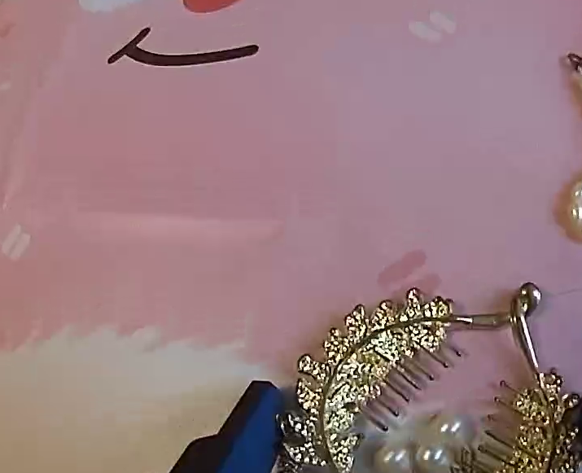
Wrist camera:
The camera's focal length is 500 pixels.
Measured from the camera, the spot at pixel (15, 438) is one hundred forty-five millimetres away.
As far as I can tell, the gold filigree metal hair comb at (428, 444) is one hundred twelve millimetres from the camera.
From the viewpoint of this photo, the spot at pixel (217, 313) is one hundred forty-one millimetres away.
